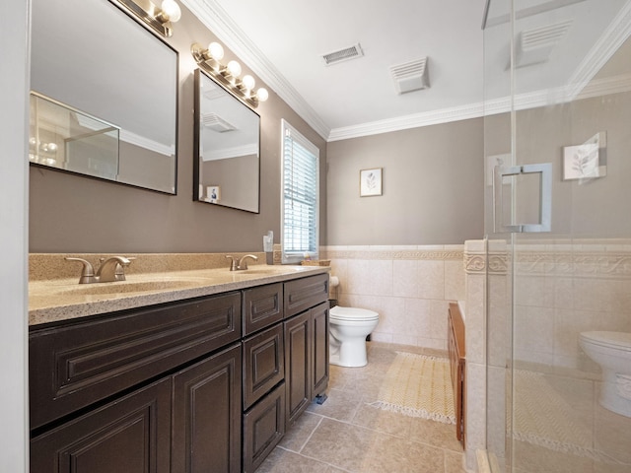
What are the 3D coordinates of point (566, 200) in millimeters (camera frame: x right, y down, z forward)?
(971, -139, 1078)

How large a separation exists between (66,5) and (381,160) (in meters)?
2.68

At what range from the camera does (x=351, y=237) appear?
10.6ft

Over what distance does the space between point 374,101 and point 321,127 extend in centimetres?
69

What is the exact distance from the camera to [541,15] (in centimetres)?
120

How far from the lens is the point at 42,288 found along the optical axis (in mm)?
869

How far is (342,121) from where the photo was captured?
3.14 meters

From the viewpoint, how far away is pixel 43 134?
0.99 meters

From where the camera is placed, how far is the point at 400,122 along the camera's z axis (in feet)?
9.96

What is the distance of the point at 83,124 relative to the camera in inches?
43.1

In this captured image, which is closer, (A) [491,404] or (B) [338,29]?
(A) [491,404]

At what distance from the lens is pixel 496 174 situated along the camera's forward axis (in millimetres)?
1280

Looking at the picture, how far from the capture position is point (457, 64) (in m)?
2.19

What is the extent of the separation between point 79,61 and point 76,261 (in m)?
0.78

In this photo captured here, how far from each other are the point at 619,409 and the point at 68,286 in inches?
72.3

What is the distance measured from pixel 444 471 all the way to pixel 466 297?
2.67 ft

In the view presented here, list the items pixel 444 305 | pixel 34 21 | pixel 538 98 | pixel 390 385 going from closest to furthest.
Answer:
pixel 34 21 < pixel 538 98 < pixel 390 385 < pixel 444 305

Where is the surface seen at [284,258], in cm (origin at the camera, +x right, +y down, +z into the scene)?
(-28, 20, 249)

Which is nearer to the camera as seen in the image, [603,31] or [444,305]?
[603,31]

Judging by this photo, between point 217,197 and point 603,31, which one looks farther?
point 217,197

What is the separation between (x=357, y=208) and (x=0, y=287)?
3034 mm

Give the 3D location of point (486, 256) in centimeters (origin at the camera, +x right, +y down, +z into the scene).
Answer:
(81, 10, 132)

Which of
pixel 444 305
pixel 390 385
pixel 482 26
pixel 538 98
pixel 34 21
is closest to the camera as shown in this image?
pixel 34 21
